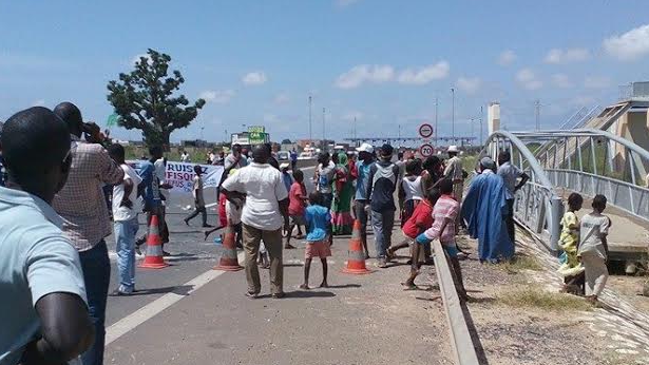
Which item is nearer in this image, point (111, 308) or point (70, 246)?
point (70, 246)

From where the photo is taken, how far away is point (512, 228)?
11.9 metres

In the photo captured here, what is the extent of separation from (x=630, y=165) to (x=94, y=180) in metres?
19.7

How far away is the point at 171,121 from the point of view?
63.2 m

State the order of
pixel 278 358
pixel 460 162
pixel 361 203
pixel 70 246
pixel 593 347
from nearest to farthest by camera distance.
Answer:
pixel 70 246, pixel 278 358, pixel 593 347, pixel 361 203, pixel 460 162

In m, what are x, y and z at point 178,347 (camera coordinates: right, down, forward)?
(-1.30, 1.48, 6.34)

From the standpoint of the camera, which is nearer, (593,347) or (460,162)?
(593,347)

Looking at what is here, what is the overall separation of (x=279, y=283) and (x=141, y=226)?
749 centimetres

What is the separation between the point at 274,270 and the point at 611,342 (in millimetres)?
3660

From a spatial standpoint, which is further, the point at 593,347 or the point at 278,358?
the point at 593,347

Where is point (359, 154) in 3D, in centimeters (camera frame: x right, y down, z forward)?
(60, -48, 1243)

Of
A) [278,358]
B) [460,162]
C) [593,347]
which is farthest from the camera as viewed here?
[460,162]

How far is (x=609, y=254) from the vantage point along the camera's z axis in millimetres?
15025

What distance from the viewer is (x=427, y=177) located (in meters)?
12.5

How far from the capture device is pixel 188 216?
1665 cm

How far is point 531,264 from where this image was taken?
11550 mm

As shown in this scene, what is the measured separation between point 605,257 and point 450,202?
2.26 meters

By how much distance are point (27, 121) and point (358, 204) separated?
10.3m

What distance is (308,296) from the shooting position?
8.56m

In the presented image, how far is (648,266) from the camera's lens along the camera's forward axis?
14745 millimetres

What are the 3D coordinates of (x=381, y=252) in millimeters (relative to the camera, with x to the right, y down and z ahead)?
(887, 1096, 11150)

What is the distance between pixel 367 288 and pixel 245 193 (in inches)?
88.7

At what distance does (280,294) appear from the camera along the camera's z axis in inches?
327
